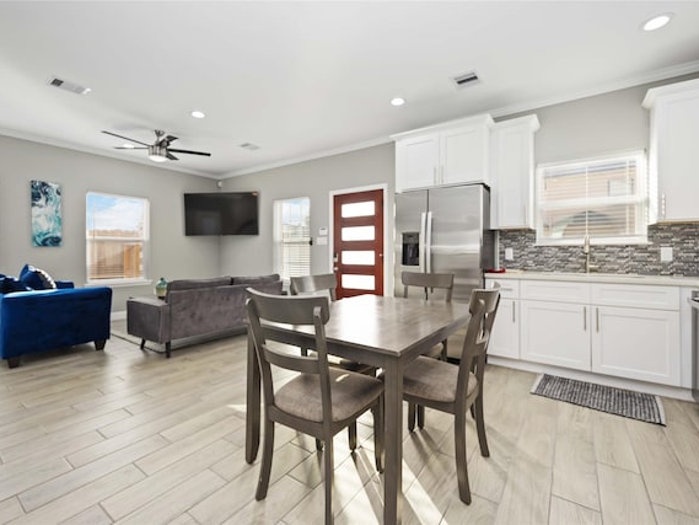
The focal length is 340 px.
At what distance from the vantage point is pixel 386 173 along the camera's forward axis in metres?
4.75

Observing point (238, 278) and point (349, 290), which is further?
point (349, 290)

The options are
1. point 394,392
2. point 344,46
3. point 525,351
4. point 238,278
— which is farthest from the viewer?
point 238,278

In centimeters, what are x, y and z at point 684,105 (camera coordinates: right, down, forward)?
(267, -125, 270)

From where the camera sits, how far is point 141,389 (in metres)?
2.84

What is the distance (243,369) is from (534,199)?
3.43 meters

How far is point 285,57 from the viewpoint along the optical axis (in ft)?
9.27

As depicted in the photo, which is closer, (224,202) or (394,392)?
(394,392)

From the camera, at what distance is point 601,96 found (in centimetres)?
329

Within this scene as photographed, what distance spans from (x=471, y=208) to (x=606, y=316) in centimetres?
147

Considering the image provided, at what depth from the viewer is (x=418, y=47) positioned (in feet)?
8.73

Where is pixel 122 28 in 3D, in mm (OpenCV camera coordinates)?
(-1653, -1697, 2475)

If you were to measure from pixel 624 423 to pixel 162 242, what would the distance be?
6703 millimetres

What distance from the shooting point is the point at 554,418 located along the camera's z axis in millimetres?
2369

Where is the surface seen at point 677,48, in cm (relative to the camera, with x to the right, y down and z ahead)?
(259, -169, 268)

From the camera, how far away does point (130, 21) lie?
2401mm

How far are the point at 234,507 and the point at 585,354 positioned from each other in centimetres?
293

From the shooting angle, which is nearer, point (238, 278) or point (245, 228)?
point (238, 278)

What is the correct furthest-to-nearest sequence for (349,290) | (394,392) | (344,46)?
(349,290) > (344,46) > (394,392)

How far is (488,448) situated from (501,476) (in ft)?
0.77

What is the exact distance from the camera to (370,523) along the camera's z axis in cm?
147

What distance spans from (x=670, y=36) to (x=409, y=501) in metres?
3.62

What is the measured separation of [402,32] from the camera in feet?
8.20
